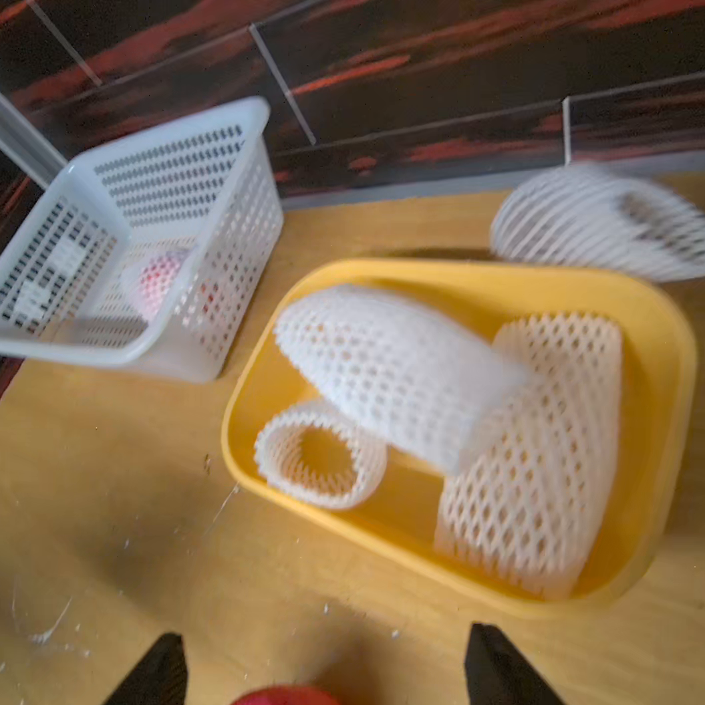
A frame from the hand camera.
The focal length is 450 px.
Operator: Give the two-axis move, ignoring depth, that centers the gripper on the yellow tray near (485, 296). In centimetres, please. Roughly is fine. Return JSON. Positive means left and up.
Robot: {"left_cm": -10, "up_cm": 2}
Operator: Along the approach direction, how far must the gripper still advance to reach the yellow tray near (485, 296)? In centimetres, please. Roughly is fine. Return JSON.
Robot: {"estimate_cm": 21}
